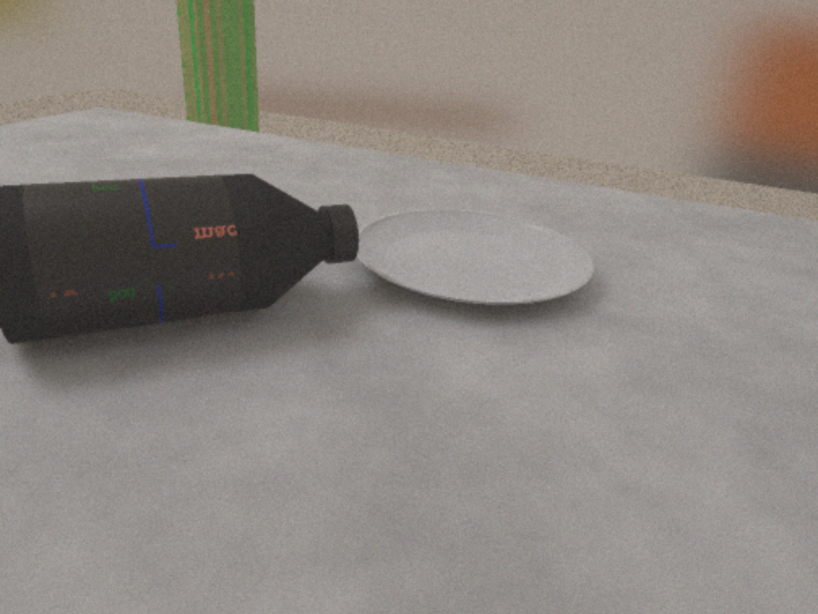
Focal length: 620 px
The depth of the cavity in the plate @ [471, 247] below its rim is 0.9 cm.
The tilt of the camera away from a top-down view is 63 deg.
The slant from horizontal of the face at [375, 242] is 22 deg.
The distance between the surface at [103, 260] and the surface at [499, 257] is 22.8 cm.
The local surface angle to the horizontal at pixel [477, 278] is 0 deg.
